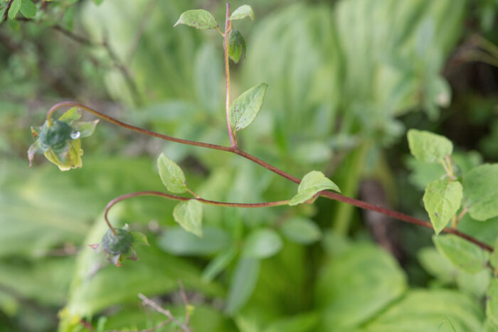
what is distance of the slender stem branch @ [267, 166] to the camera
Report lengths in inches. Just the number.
8.9
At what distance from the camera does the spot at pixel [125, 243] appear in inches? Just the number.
8.9
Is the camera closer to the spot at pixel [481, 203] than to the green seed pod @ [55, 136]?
nope
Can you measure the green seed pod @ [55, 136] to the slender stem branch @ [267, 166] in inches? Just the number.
2.9
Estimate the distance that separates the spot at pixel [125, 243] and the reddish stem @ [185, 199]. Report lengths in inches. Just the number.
1.1
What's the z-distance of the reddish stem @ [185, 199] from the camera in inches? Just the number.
9.3
